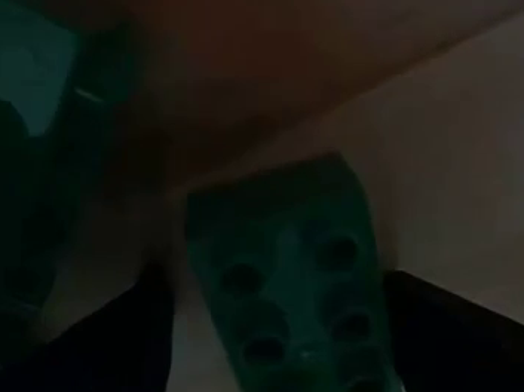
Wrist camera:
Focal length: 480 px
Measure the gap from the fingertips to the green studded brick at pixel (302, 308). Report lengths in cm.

2.1 centimetres

